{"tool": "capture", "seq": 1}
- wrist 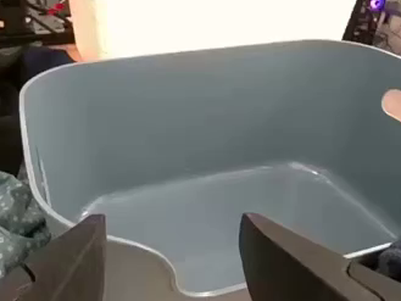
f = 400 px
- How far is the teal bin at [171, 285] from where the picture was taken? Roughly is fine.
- Roughly 6 in
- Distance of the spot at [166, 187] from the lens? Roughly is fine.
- Roughly 14 in
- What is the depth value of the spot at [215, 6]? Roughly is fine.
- Roughly 15 in
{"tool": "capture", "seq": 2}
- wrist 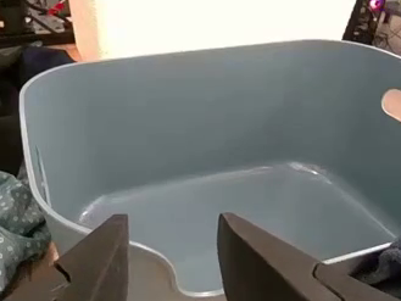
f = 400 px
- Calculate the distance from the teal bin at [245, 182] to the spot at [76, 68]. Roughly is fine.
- Roughly 7 in
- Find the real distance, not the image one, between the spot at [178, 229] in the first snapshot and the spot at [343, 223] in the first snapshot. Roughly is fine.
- Roughly 5 in
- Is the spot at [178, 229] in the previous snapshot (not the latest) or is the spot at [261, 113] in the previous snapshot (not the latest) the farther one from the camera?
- The spot at [261, 113] in the previous snapshot (not the latest)
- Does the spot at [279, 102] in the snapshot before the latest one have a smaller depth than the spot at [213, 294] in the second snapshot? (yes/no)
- No
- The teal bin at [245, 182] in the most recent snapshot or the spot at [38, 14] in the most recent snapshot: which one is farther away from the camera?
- The spot at [38, 14] in the most recent snapshot
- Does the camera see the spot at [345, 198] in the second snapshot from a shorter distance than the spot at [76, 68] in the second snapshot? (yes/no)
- No
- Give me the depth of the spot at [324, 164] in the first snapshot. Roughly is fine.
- Roughly 15 in
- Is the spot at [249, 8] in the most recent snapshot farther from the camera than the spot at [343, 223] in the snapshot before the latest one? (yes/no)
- Yes
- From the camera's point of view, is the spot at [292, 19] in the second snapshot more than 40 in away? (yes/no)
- No
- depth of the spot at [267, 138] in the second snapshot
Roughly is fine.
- Roughly 15 in
